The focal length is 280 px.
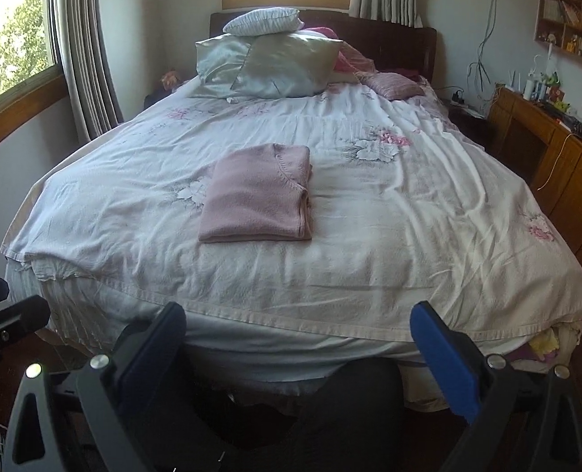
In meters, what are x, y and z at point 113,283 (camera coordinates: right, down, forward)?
(-0.377, 0.104, 0.489)

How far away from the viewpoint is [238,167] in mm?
611

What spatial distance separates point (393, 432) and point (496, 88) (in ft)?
9.062

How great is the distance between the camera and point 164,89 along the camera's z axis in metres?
1.886

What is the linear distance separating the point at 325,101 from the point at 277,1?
1370 mm

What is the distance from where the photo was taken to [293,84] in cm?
115.3

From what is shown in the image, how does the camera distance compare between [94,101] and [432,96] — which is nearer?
[94,101]

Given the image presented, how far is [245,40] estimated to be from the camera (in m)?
1.142

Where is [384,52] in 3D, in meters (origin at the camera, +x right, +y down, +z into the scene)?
(0.709, -1.406, 1.675)

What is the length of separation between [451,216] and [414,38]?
1861mm

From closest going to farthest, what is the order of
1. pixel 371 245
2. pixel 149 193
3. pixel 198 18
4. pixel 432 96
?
pixel 371 245 < pixel 149 193 < pixel 432 96 < pixel 198 18

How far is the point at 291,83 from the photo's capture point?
114.9cm

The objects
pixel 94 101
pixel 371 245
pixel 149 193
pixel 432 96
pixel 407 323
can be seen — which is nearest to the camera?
pixel 407 323

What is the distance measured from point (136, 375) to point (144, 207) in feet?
2.043

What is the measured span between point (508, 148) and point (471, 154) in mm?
1652

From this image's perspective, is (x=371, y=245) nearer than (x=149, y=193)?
Yes

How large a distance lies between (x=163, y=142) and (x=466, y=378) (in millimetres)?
966

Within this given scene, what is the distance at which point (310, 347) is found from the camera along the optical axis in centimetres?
44.8

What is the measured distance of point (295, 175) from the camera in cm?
57.9

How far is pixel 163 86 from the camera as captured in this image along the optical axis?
1.878 m

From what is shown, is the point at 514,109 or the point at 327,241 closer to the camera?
the point at 327,241

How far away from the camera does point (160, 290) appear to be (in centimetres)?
48.6

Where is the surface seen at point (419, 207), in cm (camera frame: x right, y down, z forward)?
(30.2, -6.6, 59.7)
